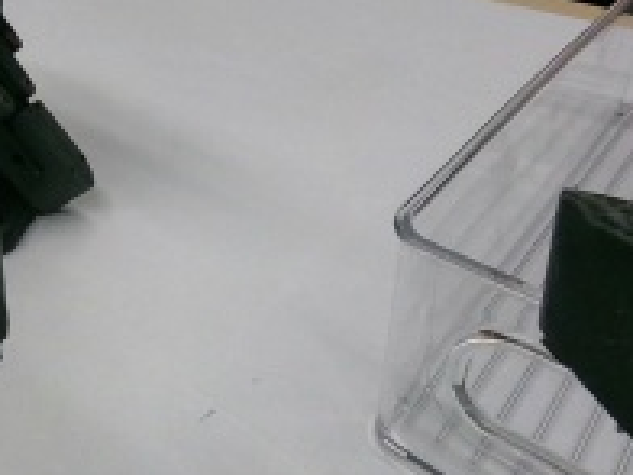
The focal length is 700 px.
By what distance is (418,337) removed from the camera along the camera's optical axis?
0.560ft

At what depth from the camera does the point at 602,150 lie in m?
0.34

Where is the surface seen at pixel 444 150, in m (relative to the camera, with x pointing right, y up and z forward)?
(0.057, 0.040, 0.329)

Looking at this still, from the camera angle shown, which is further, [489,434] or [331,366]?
[331,366]

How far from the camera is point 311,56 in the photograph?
1.338 ft

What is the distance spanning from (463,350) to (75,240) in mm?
161

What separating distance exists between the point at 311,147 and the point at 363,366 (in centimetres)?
13.2

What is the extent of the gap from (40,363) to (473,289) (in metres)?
0.14

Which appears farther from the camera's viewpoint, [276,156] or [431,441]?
[276,156]

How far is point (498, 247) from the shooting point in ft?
0.82

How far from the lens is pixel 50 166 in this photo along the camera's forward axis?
0.843 ft

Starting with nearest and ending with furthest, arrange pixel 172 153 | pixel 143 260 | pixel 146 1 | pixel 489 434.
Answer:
1. pixel 489 434
2. pixel 143 260
3. pixel 172 153
4. pixel 146 1

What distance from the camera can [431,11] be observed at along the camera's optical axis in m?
0.47

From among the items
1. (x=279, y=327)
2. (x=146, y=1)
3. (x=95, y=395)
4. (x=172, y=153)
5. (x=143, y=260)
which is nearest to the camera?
(x=95, y=395)

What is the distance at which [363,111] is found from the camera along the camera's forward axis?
35.6 cm

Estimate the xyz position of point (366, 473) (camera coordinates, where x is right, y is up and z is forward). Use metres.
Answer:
(0.012, -0.062, 0.196)

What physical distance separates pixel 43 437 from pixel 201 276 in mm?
80

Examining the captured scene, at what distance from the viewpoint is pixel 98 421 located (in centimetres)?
20.0

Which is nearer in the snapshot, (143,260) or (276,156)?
(143,260)

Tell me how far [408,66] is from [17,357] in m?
0.27

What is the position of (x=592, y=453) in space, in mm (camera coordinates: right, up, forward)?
(72, -57, 204)

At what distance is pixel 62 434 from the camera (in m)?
0.20

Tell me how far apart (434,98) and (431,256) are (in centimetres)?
23.4
